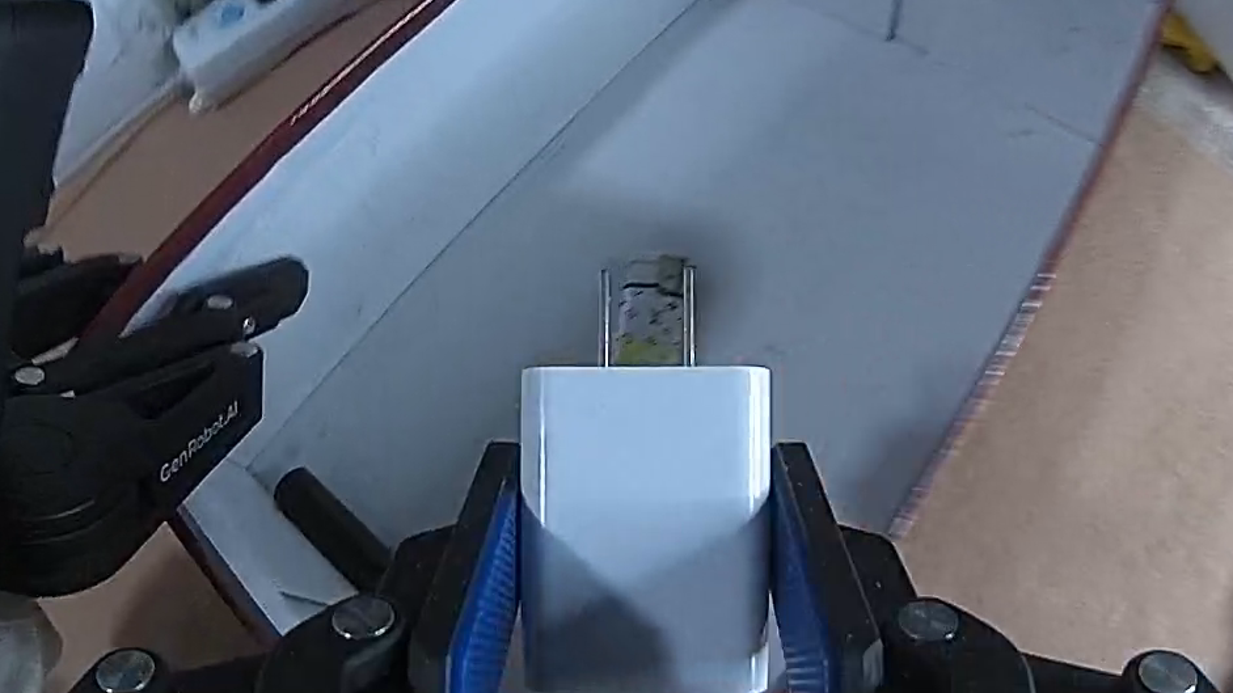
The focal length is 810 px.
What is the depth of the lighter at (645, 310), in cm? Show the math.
True span ≈ 3.2 cm
Edge pixels: (600, 310), (695, 310)
Span in pixels = 695 − 600 = 95 px
Distance from the camera = focal length × true span / span in pixels = 810 × 3.2 / 95 = 27.3 cm
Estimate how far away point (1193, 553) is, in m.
0.209
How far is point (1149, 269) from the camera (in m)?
0.263
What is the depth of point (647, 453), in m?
0.101
